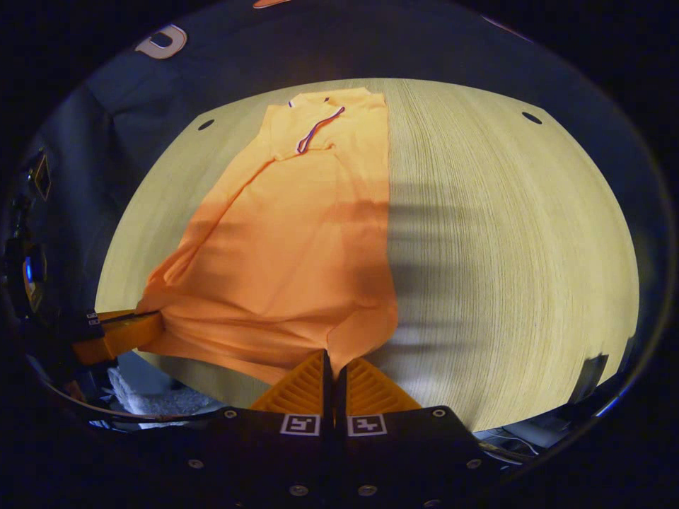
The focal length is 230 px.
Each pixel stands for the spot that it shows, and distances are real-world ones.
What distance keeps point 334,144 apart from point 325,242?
16.2cm

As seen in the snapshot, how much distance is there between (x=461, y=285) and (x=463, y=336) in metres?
0.05

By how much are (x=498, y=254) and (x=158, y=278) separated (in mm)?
377

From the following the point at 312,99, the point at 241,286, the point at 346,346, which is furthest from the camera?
the point at 312,99

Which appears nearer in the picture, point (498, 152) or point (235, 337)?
point (235, 337)

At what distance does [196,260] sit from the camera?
8.76 inches

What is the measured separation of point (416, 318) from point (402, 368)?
4.8cm

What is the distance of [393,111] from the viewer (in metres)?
0.31

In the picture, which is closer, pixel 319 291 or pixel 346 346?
pixel 346 346

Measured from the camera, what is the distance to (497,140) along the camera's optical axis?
0.24 m

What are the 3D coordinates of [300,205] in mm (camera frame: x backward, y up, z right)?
(-234, 59, -40)

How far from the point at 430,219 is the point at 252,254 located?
18.1 cm

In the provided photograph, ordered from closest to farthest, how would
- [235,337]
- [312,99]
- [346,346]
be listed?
[346,346] → [235,337] → [312,99]

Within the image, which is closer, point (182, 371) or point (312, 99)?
point (182, 371)

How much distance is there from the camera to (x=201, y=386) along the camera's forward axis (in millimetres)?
170

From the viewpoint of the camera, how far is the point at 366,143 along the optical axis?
0.864ft

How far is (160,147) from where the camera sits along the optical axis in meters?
0.56

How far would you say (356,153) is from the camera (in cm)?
25.5

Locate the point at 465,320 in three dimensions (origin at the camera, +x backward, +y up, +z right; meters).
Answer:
(-0.162, -0.061, 0.105)

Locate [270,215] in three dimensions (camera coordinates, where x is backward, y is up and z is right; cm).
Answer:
(-23.4, 4.8, -7.4)

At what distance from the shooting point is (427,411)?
0.06 metres

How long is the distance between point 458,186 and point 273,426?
0.27 m

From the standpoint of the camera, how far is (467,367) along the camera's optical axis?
14.4cm
